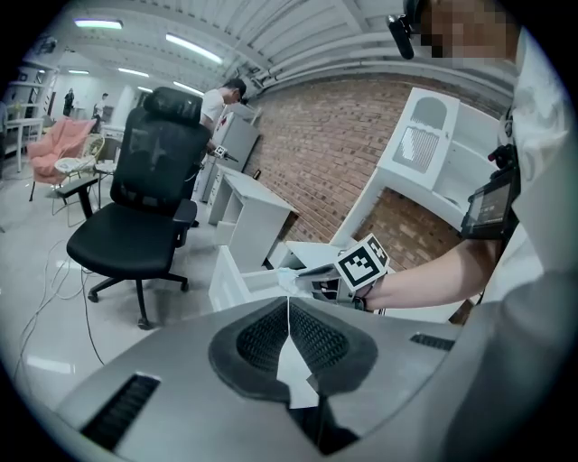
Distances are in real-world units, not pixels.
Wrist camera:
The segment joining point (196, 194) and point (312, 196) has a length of 2.18 m.
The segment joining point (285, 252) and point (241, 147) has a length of 2.19 m.
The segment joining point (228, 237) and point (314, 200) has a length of 0.92 m.
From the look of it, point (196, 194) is 2.23 m from the camera.
